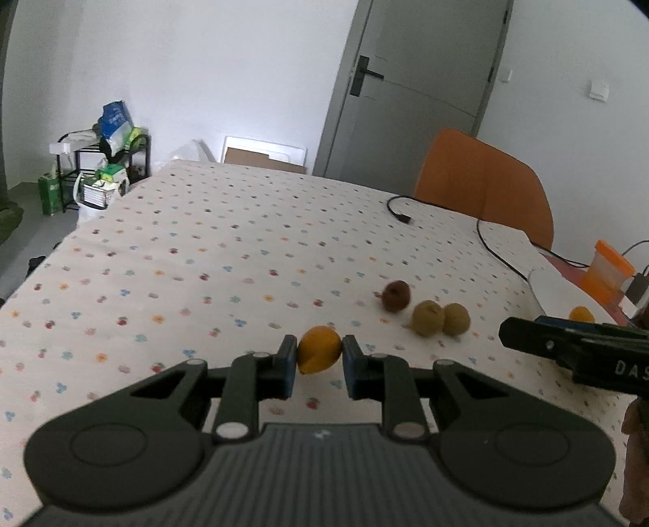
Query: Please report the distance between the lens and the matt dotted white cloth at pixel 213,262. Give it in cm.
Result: about 24 centimetres
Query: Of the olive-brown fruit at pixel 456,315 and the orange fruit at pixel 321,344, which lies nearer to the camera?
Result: the orange fruit
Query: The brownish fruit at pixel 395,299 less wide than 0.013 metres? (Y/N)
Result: N
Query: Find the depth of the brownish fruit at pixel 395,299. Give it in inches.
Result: about 9 inches
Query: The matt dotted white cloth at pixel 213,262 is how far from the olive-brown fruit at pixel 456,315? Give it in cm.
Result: about 20 centimetres
